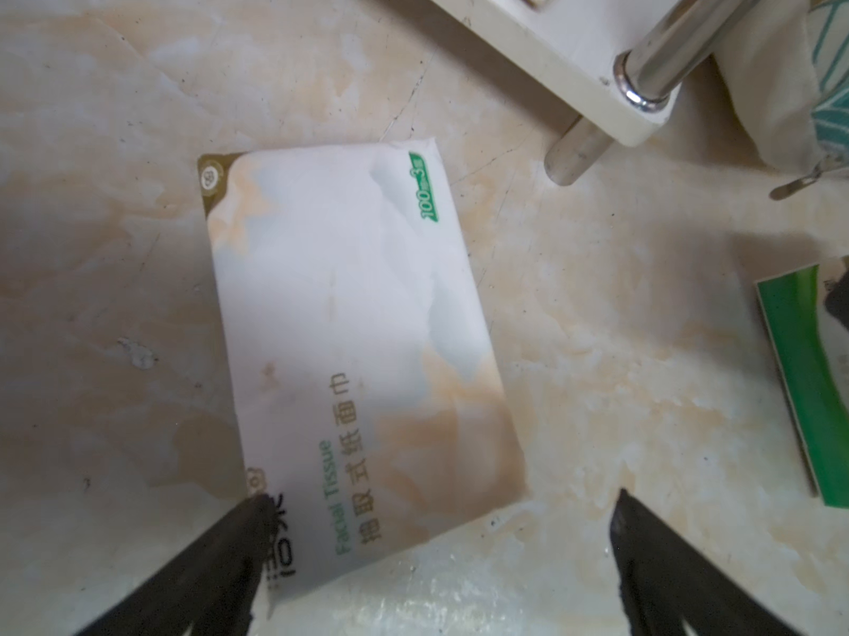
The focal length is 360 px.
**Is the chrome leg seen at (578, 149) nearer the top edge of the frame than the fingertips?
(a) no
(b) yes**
b

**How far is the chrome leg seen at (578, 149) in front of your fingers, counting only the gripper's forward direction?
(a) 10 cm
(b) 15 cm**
b

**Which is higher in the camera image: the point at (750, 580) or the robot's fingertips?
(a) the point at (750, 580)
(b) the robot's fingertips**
b

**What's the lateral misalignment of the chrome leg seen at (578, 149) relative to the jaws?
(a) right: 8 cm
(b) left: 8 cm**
a

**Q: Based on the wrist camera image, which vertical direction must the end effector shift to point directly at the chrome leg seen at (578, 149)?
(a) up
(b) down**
a

